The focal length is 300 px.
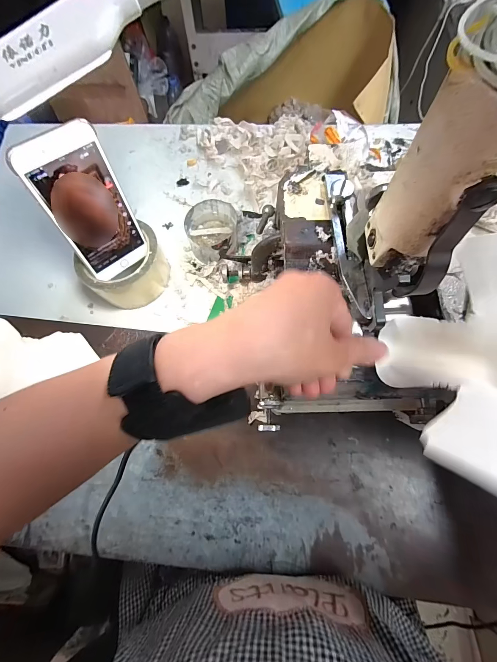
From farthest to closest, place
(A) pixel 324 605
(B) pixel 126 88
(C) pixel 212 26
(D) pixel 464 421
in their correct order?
1. (C) pixel 212 26
2. (B) pixel 126 88
3. (A) pixel 324 605
4. (D) pixel 464 421

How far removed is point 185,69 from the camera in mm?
1585

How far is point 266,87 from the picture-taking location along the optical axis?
3.051 feet

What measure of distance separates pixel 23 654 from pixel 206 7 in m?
2.371

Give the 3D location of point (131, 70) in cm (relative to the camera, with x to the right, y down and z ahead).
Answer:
(-48.1, -107.6, 124.5)

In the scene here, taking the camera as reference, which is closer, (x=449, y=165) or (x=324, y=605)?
(x=449, y=165)

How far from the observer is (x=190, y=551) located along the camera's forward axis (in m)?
0.325

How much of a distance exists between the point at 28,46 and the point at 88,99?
1.628 metres

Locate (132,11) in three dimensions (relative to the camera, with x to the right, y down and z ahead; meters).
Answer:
(-0.050, -0.139, 0.132)

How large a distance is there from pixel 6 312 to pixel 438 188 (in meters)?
0.608

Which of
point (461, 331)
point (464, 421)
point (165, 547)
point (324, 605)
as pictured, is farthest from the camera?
point (165, 547)

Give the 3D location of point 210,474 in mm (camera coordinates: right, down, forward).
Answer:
(-44, 165, 346)

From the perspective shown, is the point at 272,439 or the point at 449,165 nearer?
the point at 449,165

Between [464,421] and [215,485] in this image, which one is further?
[215,485]

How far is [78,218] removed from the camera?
31.1 cm

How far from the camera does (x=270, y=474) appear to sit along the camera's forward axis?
34.5 centimetres

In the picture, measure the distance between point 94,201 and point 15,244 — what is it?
0.961ft

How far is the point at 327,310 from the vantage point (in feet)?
0.585

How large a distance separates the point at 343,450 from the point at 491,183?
306mm

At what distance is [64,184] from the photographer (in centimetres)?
28.6

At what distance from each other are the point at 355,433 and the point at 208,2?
1.924 meters

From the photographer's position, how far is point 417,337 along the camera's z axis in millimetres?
230

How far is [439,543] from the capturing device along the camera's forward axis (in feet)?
1.051
